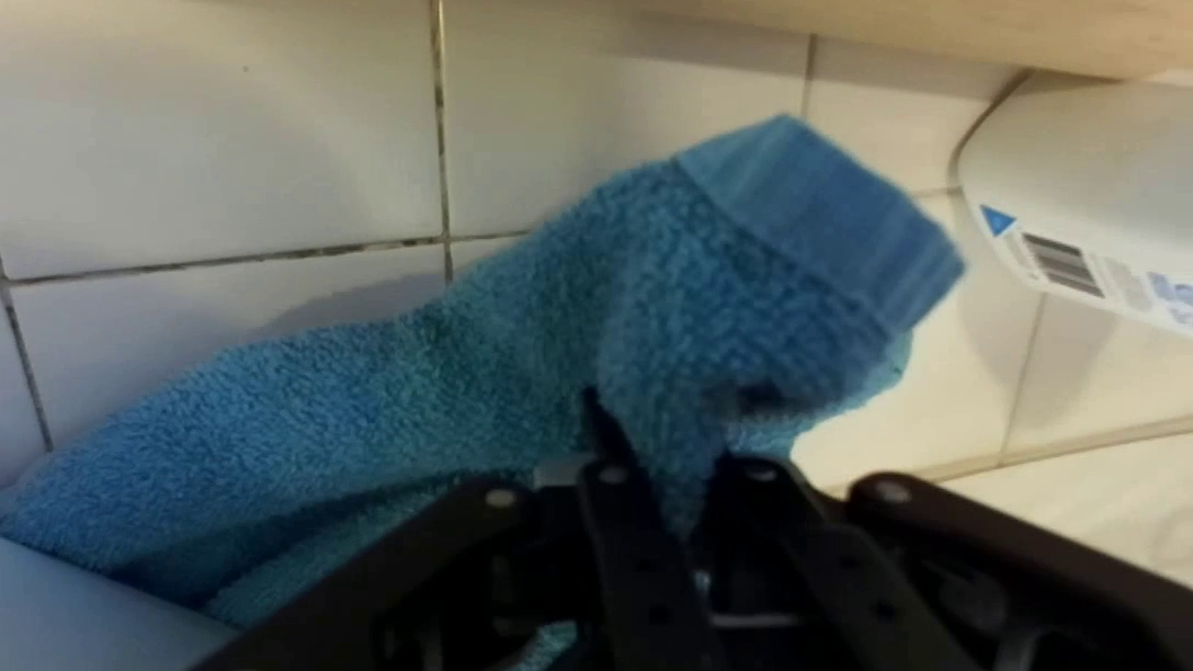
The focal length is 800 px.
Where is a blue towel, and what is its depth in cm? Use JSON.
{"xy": [404, 401], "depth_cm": 20.4}
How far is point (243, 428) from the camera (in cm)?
20.6
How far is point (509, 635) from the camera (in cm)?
12.3
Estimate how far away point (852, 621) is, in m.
0.09
